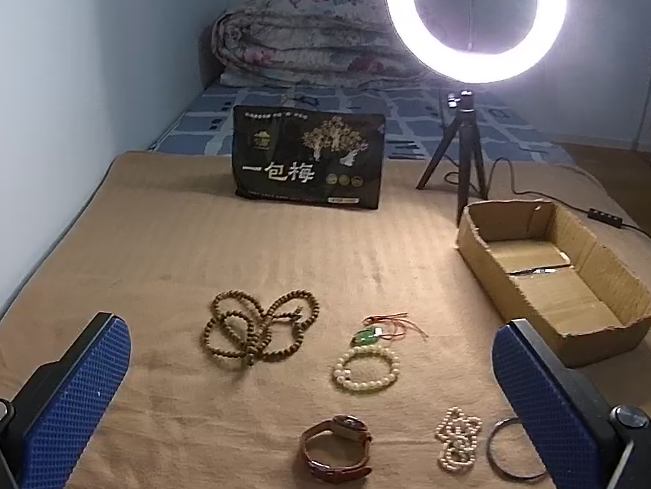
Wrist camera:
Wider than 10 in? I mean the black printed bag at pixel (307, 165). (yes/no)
No.
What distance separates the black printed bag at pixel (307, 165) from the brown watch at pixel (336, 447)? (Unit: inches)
17 in.
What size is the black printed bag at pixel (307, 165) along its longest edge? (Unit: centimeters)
23 cm.
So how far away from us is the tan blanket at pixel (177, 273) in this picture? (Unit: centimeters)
52 cm.
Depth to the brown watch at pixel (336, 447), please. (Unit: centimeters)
32 cm.
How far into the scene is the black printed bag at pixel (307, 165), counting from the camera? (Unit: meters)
0.67 m.
